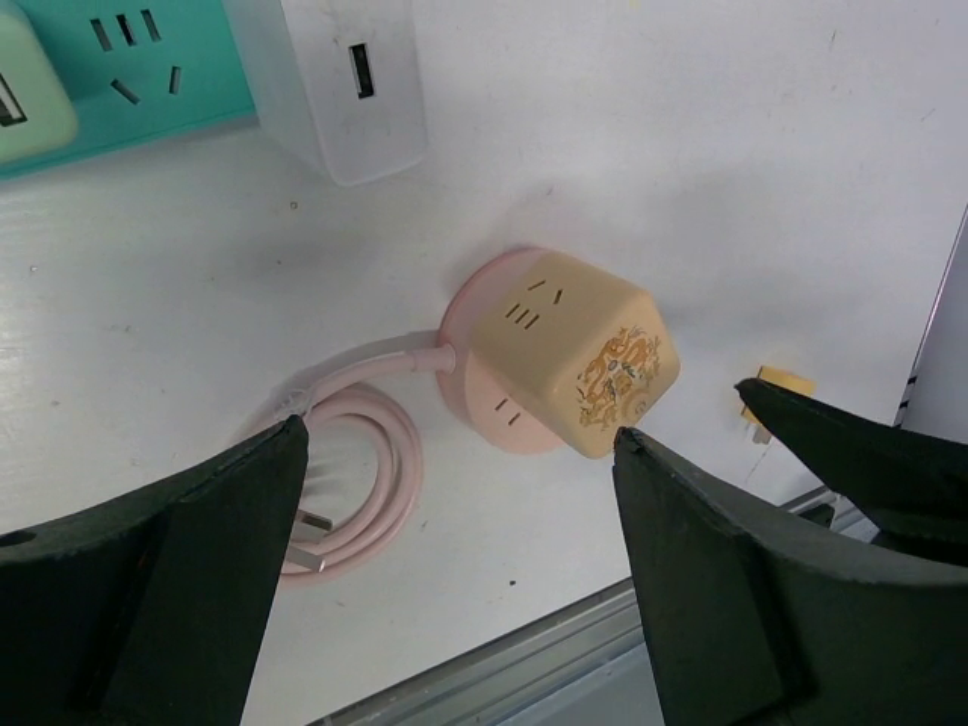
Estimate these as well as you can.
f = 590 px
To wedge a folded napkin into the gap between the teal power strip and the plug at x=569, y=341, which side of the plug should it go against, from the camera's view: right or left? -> left
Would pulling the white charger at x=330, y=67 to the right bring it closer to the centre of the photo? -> yes
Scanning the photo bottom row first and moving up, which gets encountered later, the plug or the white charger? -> the white charger
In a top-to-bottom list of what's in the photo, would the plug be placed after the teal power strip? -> yes
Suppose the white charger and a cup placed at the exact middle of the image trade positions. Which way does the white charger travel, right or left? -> right
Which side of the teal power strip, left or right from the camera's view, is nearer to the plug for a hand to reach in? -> right
